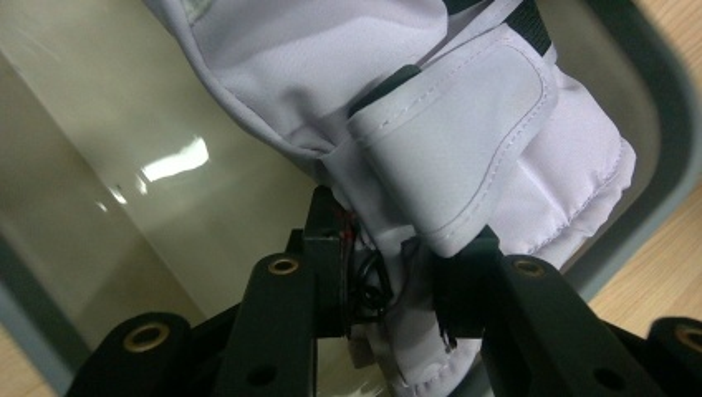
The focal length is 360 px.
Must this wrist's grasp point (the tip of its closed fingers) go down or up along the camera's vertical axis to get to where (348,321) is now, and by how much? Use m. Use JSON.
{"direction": "down", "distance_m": 0.021}

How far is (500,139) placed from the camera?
0.076m

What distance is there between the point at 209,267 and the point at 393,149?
12.5 centimetres

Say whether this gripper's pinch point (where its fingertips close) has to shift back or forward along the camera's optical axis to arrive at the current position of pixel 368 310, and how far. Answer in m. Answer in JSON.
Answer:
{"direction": "back", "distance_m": 0.027}

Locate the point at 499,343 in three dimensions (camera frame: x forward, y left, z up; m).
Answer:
(0.070, -0.029, -0.028)

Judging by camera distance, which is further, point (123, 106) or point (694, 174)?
point (123, 106)

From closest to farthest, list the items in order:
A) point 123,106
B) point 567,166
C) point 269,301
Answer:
point 269,301 < point 567,166 < point 123,106

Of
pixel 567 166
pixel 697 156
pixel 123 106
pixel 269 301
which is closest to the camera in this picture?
pixel 269 301

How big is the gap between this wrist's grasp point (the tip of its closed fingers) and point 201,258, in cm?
9.3

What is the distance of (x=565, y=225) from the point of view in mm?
86

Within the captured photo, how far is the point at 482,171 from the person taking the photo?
74mm

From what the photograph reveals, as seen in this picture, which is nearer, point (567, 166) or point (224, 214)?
point (567, 166)

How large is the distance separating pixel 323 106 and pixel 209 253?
114mm

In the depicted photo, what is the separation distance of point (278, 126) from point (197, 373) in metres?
0.051

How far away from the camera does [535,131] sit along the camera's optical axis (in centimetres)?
8.0

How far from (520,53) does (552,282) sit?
51mm

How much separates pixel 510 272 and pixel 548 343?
1.9 cm

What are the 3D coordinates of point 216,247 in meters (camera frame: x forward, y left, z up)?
(0.164, 0.062, -0.022)

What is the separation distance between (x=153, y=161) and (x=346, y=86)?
0.413ft

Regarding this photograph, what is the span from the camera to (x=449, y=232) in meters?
0.073

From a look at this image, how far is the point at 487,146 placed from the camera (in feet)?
0.244

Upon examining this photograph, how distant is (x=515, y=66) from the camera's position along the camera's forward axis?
0.080m

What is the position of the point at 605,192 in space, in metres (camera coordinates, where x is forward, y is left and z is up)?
(0.089, -0.063, 0.002)

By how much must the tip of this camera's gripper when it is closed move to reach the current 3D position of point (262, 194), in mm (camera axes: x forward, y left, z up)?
(58, 52, 10)

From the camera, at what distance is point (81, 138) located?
0.158 meters

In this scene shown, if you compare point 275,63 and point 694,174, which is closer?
point 275,63

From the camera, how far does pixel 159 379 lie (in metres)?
0.049
